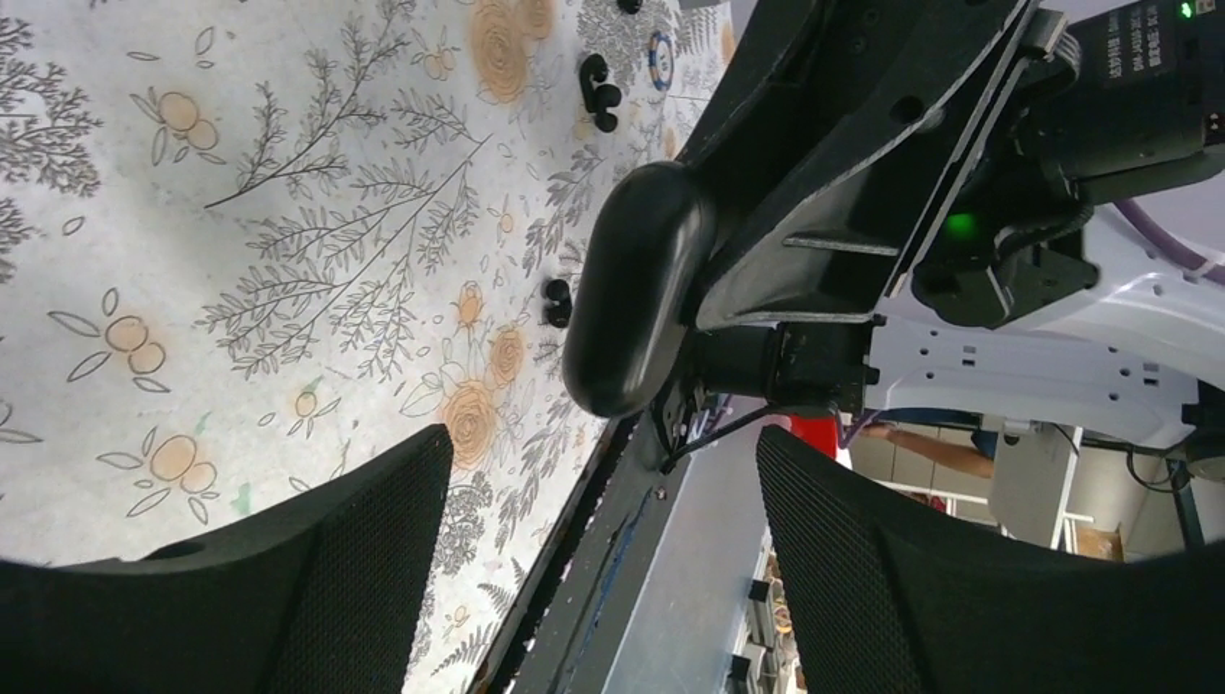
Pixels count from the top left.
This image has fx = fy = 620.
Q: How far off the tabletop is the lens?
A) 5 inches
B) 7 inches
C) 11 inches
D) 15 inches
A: B
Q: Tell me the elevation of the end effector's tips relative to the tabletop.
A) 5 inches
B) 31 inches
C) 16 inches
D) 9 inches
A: A
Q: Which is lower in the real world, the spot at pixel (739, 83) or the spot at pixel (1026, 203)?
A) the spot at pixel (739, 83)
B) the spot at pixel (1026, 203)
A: A
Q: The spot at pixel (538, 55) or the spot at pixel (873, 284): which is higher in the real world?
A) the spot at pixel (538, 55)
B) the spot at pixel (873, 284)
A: B
